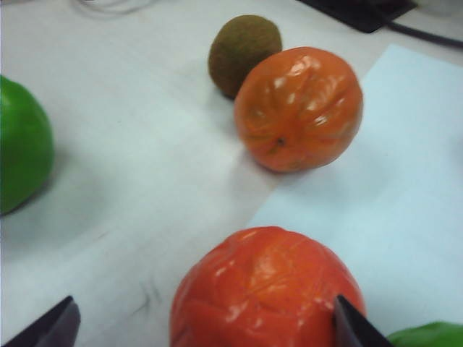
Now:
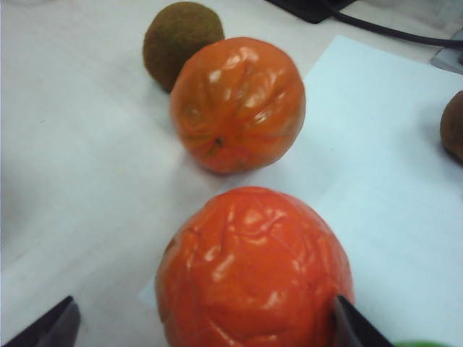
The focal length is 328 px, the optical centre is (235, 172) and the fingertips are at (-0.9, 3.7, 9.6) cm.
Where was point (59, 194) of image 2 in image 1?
[134, 185]
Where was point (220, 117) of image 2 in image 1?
[283, 119]
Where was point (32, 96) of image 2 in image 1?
[109, 99]
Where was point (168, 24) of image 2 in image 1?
[233, 36]
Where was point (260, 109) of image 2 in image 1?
[321, 112]
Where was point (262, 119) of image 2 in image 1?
[322, 122]
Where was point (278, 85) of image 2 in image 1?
[339, 91]
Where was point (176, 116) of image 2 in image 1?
[241, 118]
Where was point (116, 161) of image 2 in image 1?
[182, 158]
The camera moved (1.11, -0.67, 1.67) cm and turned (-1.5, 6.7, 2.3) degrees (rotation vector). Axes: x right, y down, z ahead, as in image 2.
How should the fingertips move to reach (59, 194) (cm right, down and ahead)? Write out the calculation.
Match in image 1: (134, 185)
Lens distortion: small
Without the rotation = (134, 185) rotated by (1.5, -6.7, -2.3) degrees = (91, 182)
Disparity in x = 91 - 59 = 32 px
Pixels from centre = 91 - 235 = -144 px
Depth = (focal length × move right - pixels from centre × move ahead) / disparity = (328 × 1.11 - (-144) × 1.67) / 32 = (364.08 - (-240.48)) / 32 = 604.56 / 32 = 18.9 cm
Right of the camera = (x - centre x) × depth / focal length = (59 - 235) × 18.9 / 328 = -10.1 cm
Down from the camera = (y - centre y) × depth / focal length = (194 - 172) × 18.9 / 328 = 1.3 cm
Offset = (right, down, depth) - fingertips = (-10.1, 1.3, 18.9) - (-0.9, 3.7, 9.6) = (-9.2, -2.4, 9.3) cm
If I closed now, would that point be between the fingertips? no
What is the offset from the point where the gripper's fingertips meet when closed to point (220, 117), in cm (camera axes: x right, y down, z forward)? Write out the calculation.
Match in image 1: (283, 119)
Lens distortion: small
Without the rotation = (283, 119) rotated by (1.5, -6.7, -2.3) degrees = (242, 110)
Disparity in x = 242 - 220 = 22 px
Pixels from centre = 242 - 235 = 7 px
Depth = (focal length × move right - pixels from centre × move ahead) / disparity = (328 × 1.11 - 7 × 1.67) / 22 = (364.08 - 11.69) / 22 = 352.39 / 22 = 16.0 cm
Right of the camera = (x - centre x) × depth / focal length = (220 - 235) × 16.0 / 328 = -0.7 cm
Down from the camera = (y - centre y) × depth / focal length = (117 - 172) × 16.0 / 328 = -2.7 cm
Offset = (right, down, depth) - fingertips = (-0.7, -2.7, 16.0) - (-0.9, 3.7, 9.6) = (0.2, -6.4, 6.4) cm
If I closed now, would that point be between the fingertips? no
